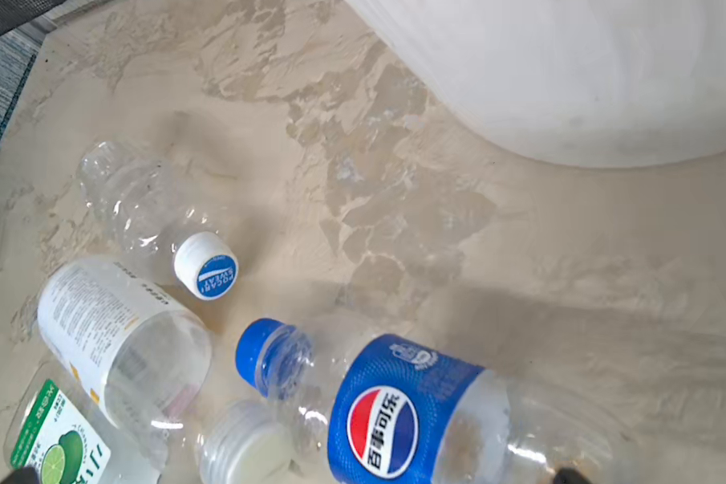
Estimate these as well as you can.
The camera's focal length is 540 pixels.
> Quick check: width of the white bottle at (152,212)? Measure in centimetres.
I'd say 5.7 centimetres.
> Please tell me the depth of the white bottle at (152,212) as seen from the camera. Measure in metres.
It's roughly 0.320 metres from the lens.
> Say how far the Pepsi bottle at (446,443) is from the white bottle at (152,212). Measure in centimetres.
21.1 centimetres
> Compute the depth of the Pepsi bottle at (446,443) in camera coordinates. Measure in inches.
Its depth is about 6.6 inches.
